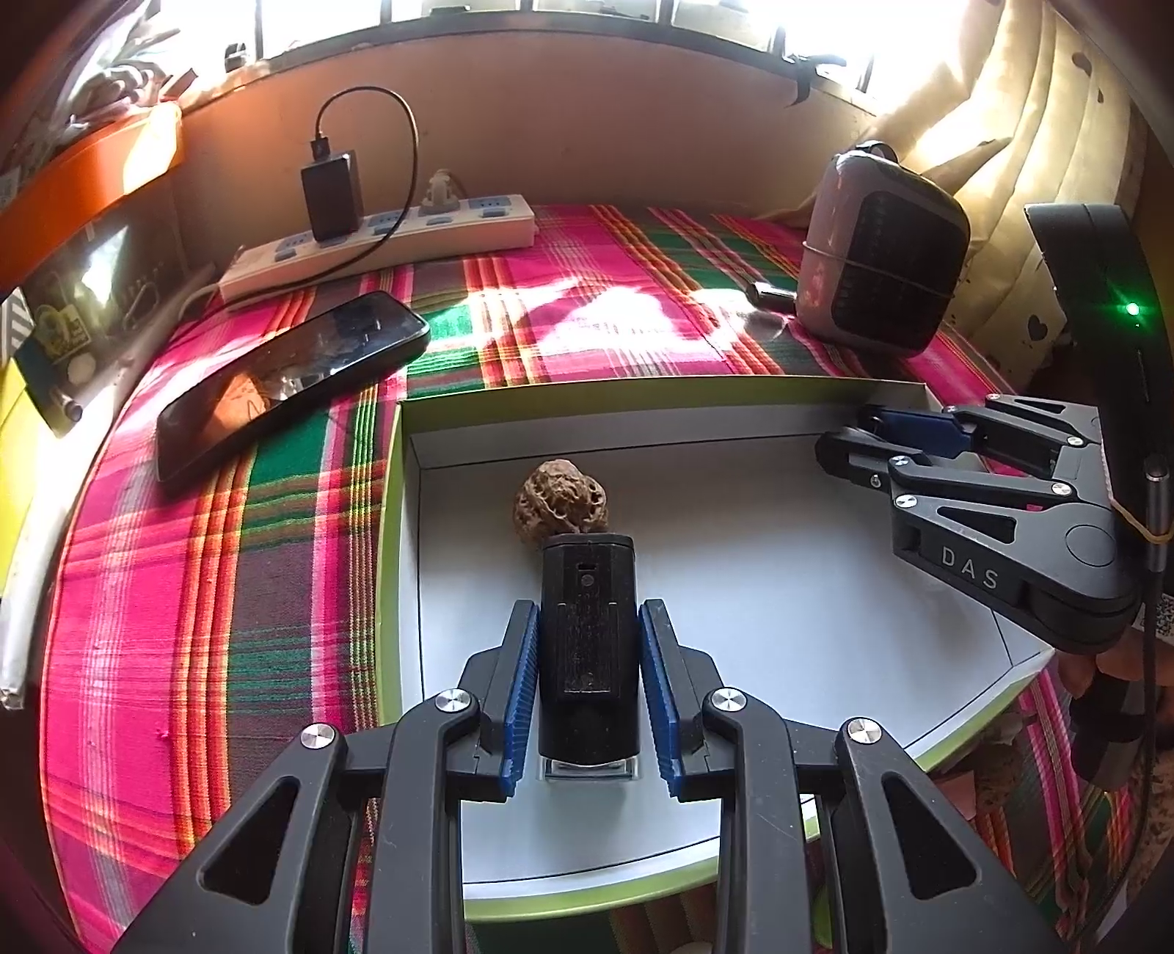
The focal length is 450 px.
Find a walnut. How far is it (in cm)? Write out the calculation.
Pixel: (556, 498)
Edges: (513, 510), (603, 490)
Apparent span = sqrt((603 - 513)^2 + (510 - 490)^2) = 92 px
Real span ≈ 2.8 cm
Distance = focal length * real span / apparent span = 450 * 2.8 / 92 = 13.7 cm
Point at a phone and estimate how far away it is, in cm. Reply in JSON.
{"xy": [365, 339], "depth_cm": 20.1}
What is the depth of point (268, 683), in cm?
11.1
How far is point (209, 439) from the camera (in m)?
0.15
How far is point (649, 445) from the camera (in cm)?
17.7
